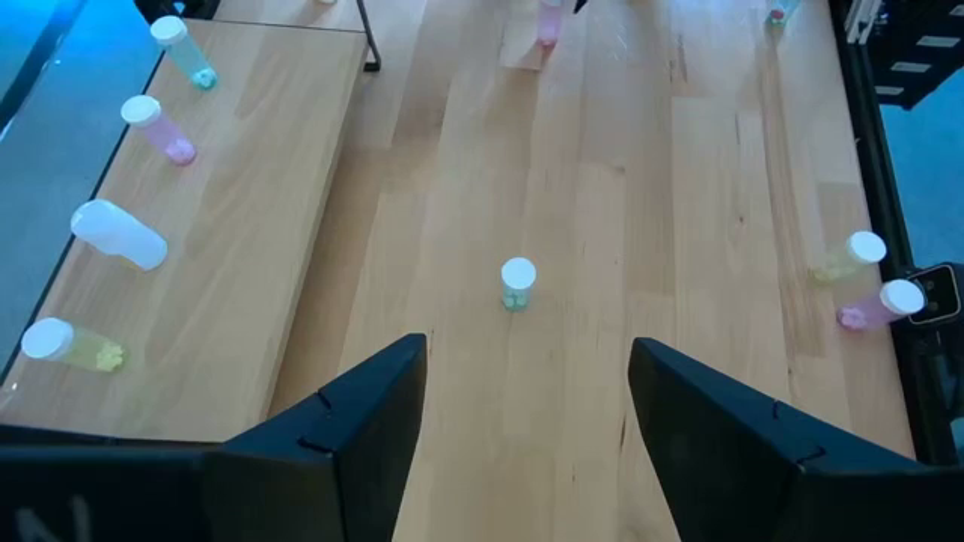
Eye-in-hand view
1. Treating the picture as a map oriented with south at the top, which is further south: the pink bottle at (142, 113) or the white bottle at (106, 225)?
The pink bottle.
2. Which side edge of the image, left or right, would the pink bottle at (142, 113) reach if pushed sideways along the longest route out?
Right.
3. Suppose the white bottle at (106, 225) gets bumped leftward in the photo. Does that move it toward the centre?
No.
